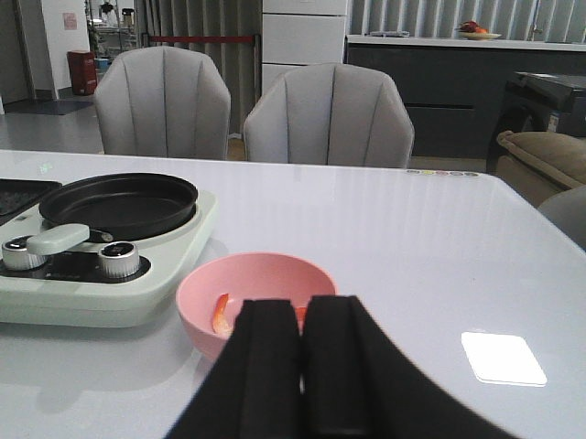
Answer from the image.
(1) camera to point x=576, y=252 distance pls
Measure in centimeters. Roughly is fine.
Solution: about 59 cm
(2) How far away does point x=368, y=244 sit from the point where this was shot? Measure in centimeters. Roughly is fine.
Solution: about 59 cm
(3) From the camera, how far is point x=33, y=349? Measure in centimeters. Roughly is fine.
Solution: about 38 cm
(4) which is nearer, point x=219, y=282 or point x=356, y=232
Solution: point x=219, y=282
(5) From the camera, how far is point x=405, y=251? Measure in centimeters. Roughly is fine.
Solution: about 57 cm
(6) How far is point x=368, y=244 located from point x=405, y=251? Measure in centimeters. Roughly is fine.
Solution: about 5 cm
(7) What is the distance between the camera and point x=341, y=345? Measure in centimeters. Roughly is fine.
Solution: about 9 cm
